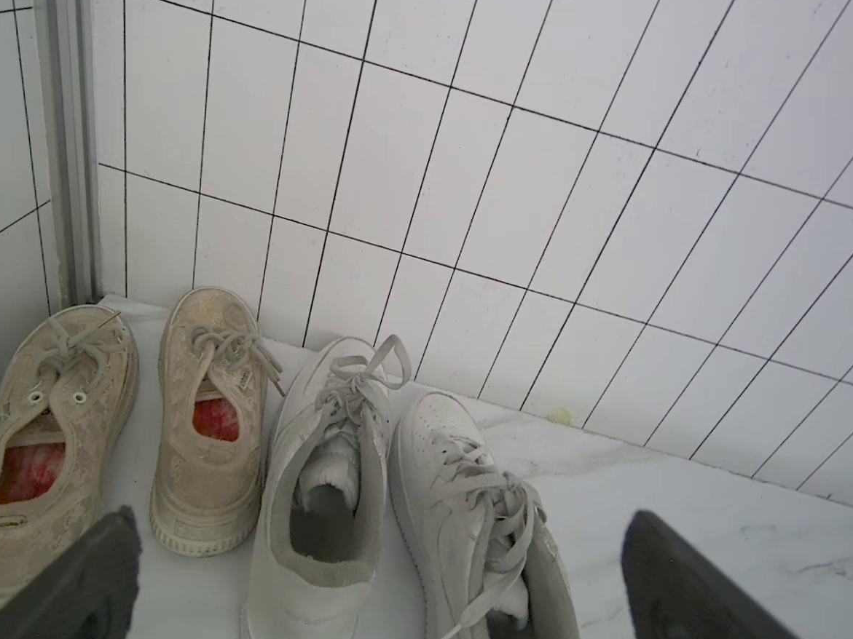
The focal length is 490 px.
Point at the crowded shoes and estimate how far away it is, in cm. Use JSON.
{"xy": [208, 483], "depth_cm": 32.5}
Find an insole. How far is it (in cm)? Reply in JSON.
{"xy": [29, 470], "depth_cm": 29.3}
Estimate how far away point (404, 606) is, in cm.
34.9
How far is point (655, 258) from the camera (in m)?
0.477
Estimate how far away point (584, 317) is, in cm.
51.6
